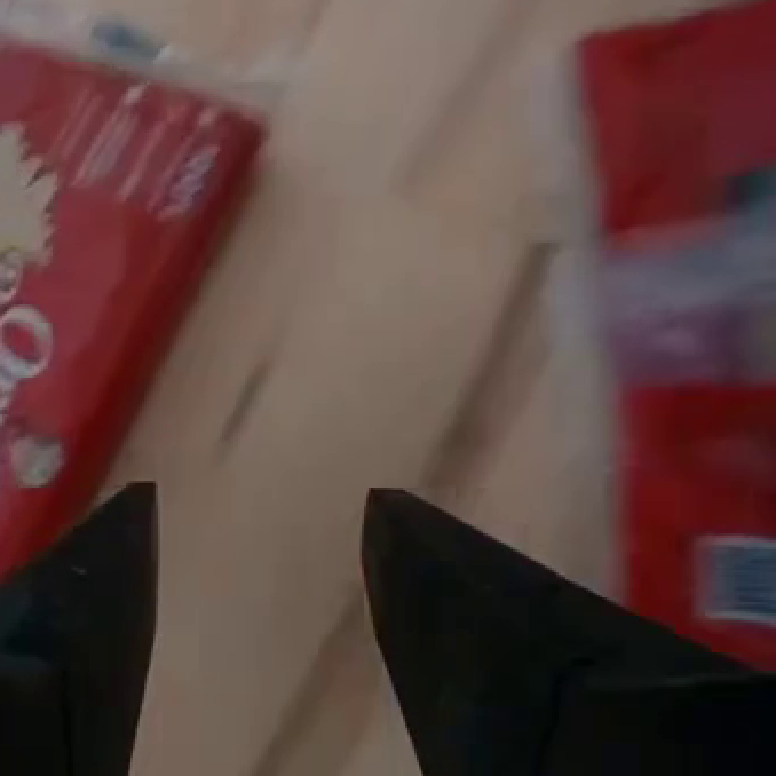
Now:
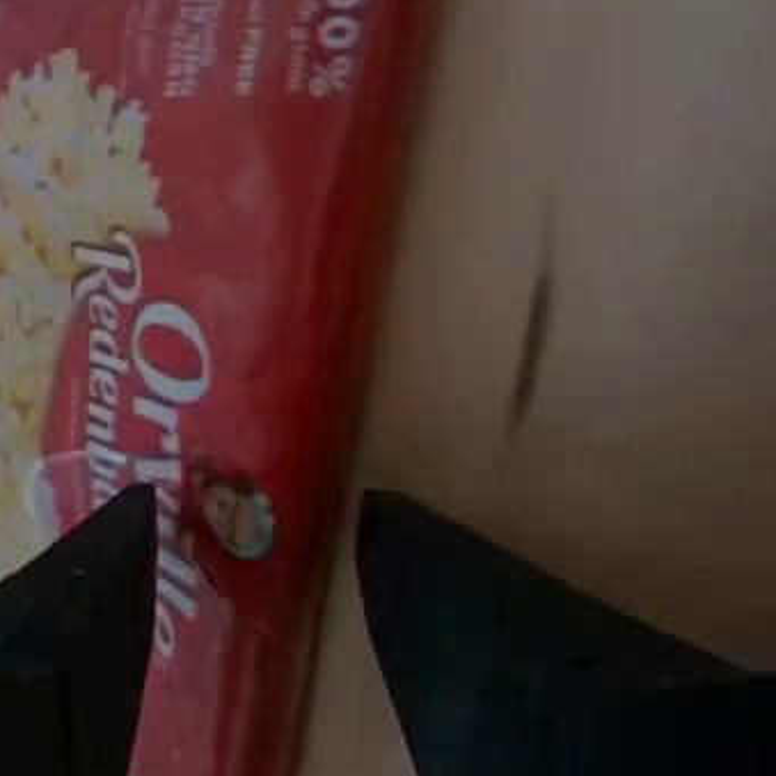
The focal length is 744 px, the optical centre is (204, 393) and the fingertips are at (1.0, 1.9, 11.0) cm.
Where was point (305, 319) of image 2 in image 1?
[119, 346]
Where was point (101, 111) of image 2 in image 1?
[27, 171]
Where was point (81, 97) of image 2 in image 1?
[16, 157]
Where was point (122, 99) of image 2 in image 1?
[45, 169]
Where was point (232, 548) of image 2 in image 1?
[23, 479]
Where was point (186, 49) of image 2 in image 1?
[96, 158]
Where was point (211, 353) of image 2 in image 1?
[52, 350]
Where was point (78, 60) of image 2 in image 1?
[24, 133]
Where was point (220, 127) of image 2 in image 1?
[101, 213]
